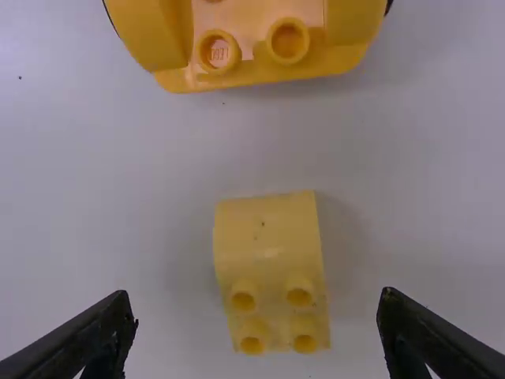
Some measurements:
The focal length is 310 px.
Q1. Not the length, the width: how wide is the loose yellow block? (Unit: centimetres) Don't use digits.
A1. Three centimetres.

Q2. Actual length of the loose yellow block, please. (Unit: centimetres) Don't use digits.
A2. Five centimetres.

